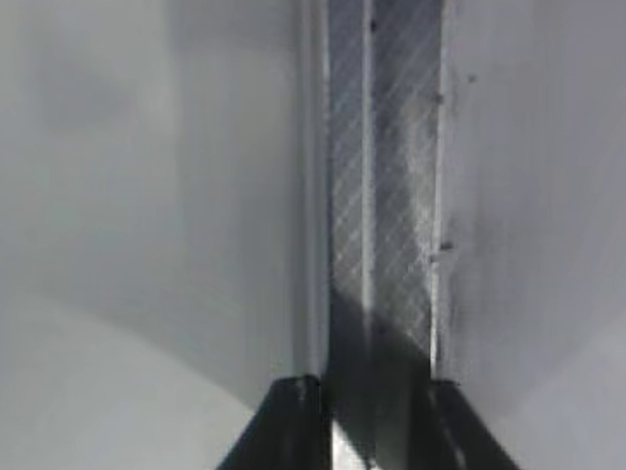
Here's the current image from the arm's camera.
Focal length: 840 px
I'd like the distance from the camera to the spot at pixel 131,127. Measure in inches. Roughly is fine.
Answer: 4 in
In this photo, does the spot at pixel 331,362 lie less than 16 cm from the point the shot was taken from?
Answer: Yes
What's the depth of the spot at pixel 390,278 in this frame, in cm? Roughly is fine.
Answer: 11 cm
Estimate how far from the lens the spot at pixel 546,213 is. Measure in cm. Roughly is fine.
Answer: 12 cm
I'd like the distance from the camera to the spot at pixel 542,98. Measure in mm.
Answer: 110 mm
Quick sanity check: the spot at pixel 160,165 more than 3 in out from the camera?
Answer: Yes
